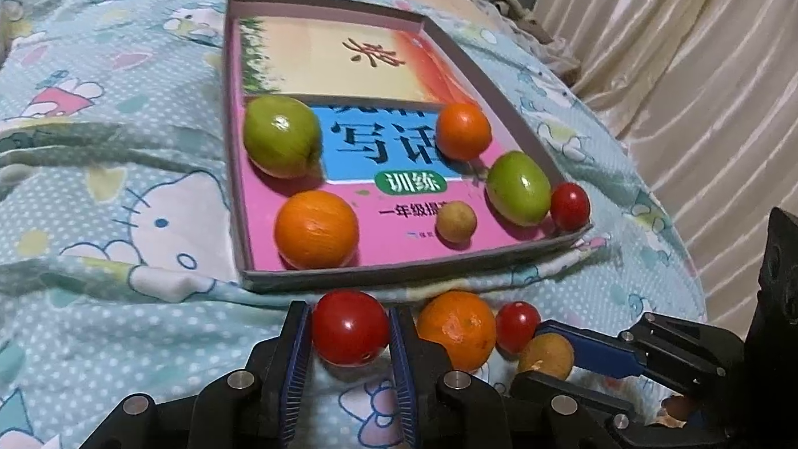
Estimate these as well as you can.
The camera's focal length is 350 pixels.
### So which is further, the grey tray @ (406,273) or the brown fruit @ (455,221)?
The brown fruit.

### open gripper how much for the brown fruit @ (455,221) (millimetres)?
~22mm.

### How far is the brown fruit @ (455,221) located from the light blue cartoon blanket @ (75,186) (millimetres)?
~214mm.

### what's the real distance the small red tomato @ (518,324) to the grey tray @ (406,273)
Give it in millimetres.
~76mm.

